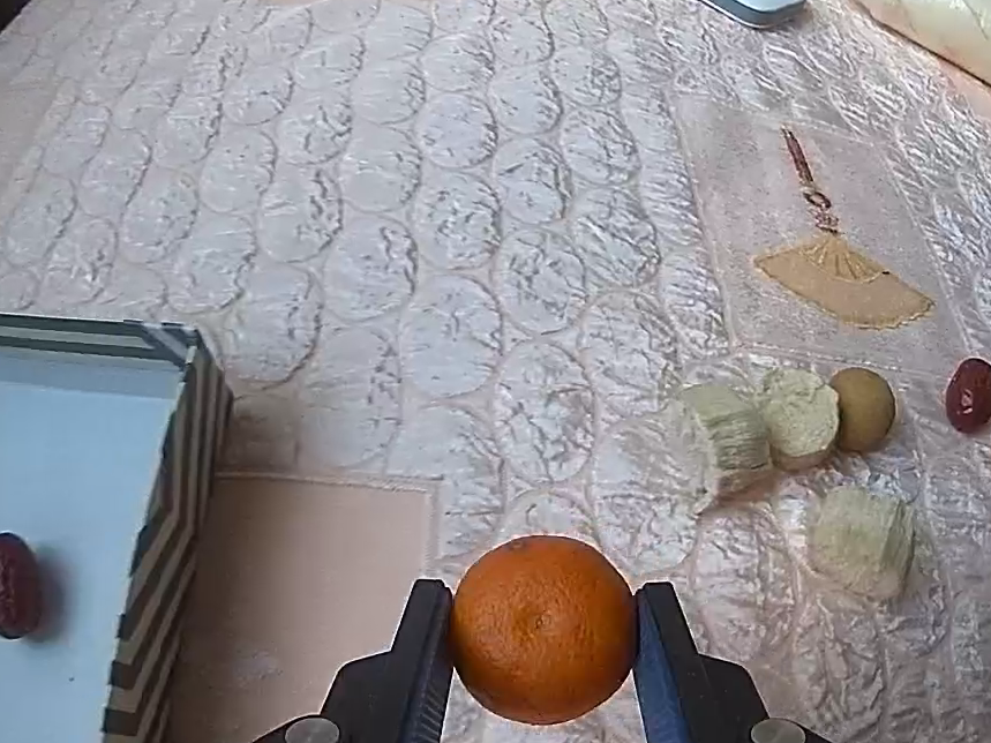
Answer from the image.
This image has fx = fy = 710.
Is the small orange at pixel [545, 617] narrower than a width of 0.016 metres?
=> no
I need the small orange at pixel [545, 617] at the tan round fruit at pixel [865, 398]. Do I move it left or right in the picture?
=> right
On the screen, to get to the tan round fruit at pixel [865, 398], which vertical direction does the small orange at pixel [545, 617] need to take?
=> up
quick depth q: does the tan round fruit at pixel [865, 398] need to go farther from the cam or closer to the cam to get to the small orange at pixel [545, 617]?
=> closer
